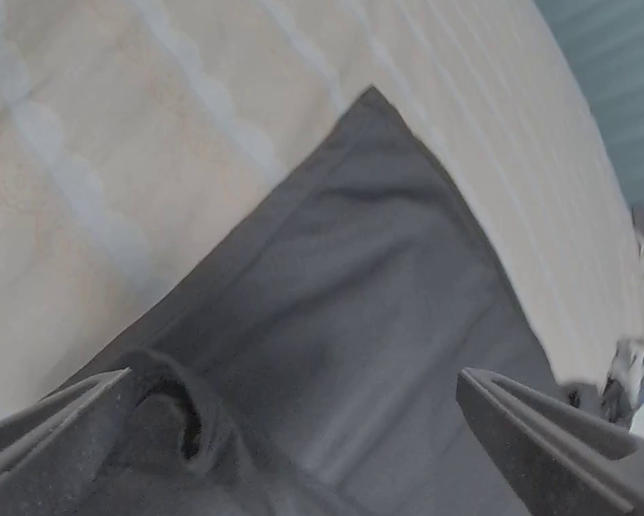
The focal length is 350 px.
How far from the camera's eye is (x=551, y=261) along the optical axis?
40.4 cm

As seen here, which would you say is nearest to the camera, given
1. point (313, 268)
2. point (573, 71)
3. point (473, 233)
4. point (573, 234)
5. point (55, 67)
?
point (55, 67)

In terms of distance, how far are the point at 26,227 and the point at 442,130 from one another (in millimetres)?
289

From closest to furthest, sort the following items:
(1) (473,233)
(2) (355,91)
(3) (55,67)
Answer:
(3) (55,67), (2) (355,91), (1) (473,233)

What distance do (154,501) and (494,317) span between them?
0.260 meters

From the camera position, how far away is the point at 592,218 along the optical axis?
24.05 inches

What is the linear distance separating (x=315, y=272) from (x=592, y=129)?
1.147 metres

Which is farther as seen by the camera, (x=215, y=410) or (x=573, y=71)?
(x=573, y=71)

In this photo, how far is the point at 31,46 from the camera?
99 mm

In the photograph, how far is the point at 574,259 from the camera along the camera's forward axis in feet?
1.559

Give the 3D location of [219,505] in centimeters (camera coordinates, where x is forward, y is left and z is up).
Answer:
(12.5, 3.9, -10.1)

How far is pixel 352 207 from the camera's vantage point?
0.192 m

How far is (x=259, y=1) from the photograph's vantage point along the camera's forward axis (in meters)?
0.176

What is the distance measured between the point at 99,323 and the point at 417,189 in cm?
19.7

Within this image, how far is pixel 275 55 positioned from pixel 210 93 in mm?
54

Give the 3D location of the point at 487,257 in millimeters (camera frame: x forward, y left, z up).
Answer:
(275, -134, -2)

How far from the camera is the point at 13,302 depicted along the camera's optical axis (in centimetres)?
9.7

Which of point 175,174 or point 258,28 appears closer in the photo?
point 175,174

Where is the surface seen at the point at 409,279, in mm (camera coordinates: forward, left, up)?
(211, -52, -13)

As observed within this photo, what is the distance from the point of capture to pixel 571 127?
0.651m

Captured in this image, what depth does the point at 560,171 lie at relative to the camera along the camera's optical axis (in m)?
0.503

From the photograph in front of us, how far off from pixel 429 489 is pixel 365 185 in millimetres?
197

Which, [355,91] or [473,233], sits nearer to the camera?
[355,91]
